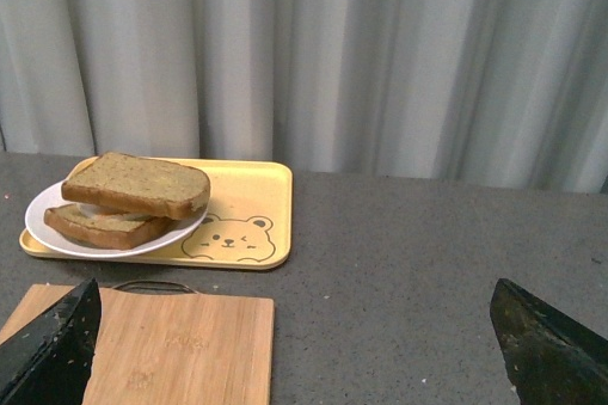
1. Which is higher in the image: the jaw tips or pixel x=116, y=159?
Pixel x=116, y=159.
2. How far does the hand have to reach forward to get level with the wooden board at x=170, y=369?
17.9 cm.
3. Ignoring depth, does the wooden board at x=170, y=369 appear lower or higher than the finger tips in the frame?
Lower.
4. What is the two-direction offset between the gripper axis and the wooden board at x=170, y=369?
7.0 cm to the left; 25.0 cm down.
